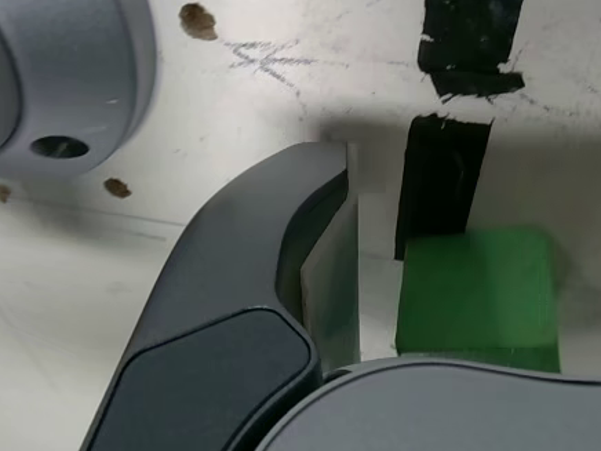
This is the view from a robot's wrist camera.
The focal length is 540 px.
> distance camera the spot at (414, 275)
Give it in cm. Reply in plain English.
About 14.4cm.
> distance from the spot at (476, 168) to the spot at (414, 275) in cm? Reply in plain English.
The distance is about 3.3cm.
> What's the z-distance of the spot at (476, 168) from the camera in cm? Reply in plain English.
Its depth is about 13.6cm.
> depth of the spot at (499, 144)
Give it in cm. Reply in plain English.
Approximately 13.0cm.
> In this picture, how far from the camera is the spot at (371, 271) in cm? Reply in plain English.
Estimated at 17.6cm.
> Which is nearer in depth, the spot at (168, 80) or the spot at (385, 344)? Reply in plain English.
The spot at (168, 80) is closest.
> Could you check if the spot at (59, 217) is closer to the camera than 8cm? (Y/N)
N
